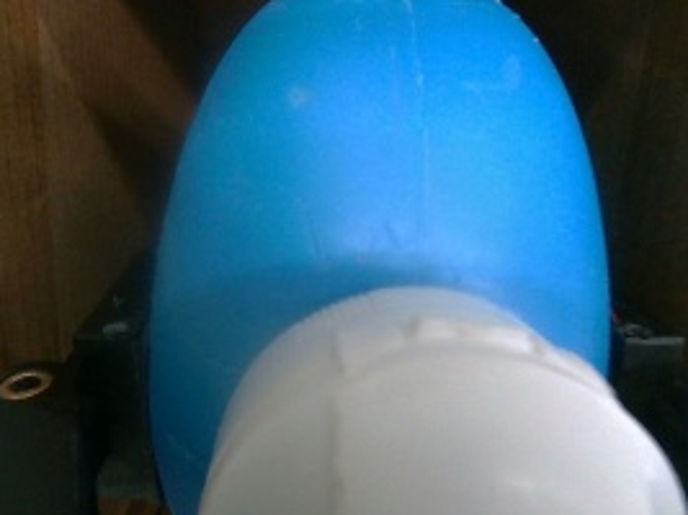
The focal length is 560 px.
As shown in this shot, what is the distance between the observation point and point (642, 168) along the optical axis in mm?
94

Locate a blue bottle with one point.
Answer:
(392,189)

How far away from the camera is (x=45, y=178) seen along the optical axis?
8.1cm

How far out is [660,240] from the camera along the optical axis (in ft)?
0.273

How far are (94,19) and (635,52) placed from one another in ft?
0.309

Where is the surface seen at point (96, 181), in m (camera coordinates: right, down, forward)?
(-0.046, -0.014, 0.099)

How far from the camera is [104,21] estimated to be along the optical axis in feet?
0.336

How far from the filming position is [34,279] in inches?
3.08

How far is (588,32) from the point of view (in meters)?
0.108

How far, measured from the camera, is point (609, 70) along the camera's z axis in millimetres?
102

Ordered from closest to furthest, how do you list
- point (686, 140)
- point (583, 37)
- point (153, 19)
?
point (686, 140) < point (583, 37) < point (153, 19)

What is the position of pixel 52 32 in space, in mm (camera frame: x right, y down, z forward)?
(-46, -35, 83)

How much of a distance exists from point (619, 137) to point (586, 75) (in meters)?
0.016

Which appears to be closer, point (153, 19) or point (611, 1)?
point (611, 1)

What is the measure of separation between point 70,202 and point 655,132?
9.4 centimetres

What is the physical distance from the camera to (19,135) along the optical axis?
7.4 cm

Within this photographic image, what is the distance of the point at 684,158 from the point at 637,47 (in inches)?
0.89
